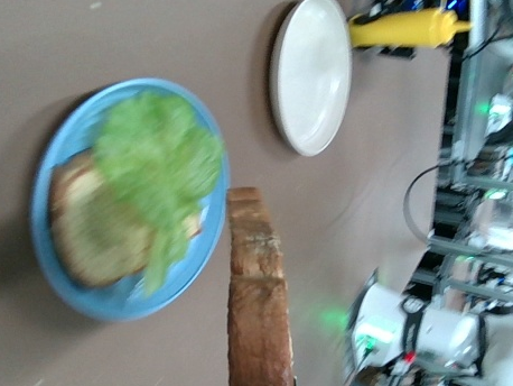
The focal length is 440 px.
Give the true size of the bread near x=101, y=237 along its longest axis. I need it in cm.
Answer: 9.5 cm or so.
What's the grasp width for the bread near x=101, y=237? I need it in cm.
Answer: 5.7 cm wide.
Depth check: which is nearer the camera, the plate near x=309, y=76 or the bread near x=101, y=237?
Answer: The bread is closer.
